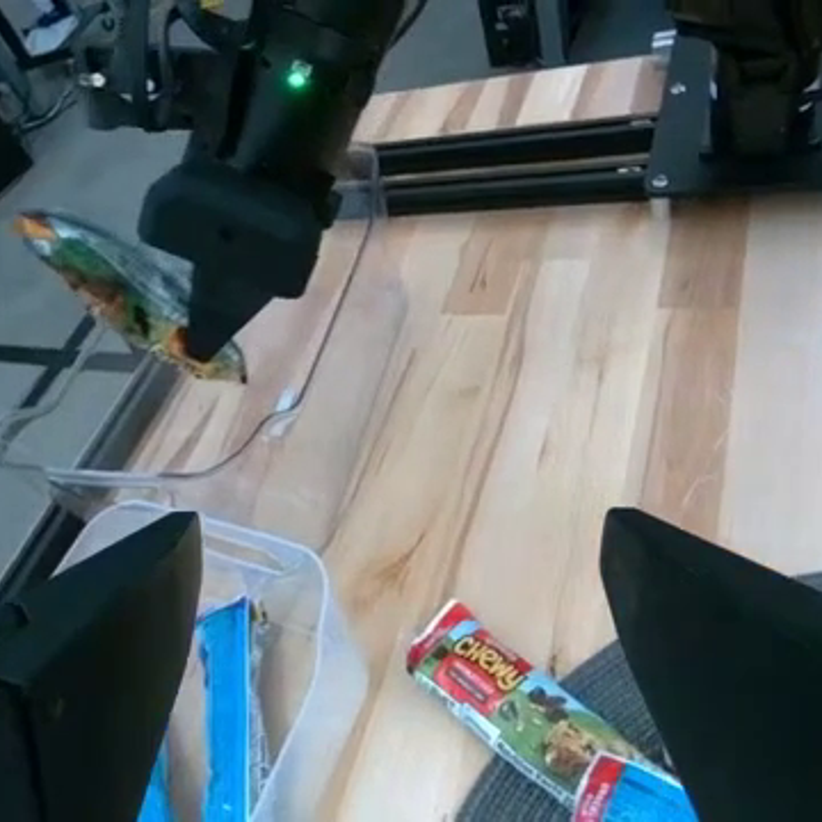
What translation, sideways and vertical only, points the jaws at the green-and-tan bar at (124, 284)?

Left: 103 millimetres, then up: 1 millimetre.

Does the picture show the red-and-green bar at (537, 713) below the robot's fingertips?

Yes.

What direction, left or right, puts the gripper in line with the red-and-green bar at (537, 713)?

Right.

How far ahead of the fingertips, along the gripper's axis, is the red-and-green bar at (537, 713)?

Roughly 140 millimetres.

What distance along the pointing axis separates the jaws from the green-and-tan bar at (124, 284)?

Roughly 223 millimetres.

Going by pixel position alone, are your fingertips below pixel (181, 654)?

No.

